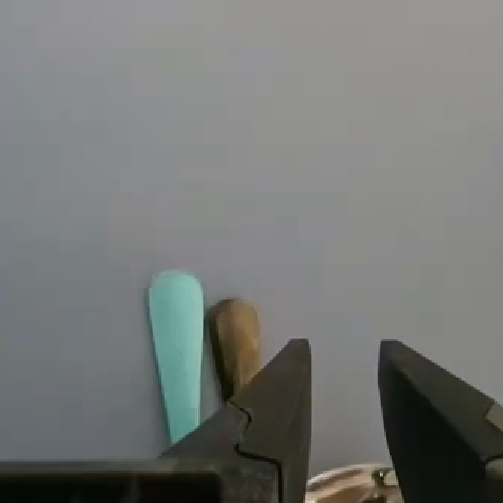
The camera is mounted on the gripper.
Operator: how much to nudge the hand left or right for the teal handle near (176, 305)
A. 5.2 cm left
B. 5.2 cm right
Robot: A
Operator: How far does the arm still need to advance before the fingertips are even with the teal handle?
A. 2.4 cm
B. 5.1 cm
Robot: B
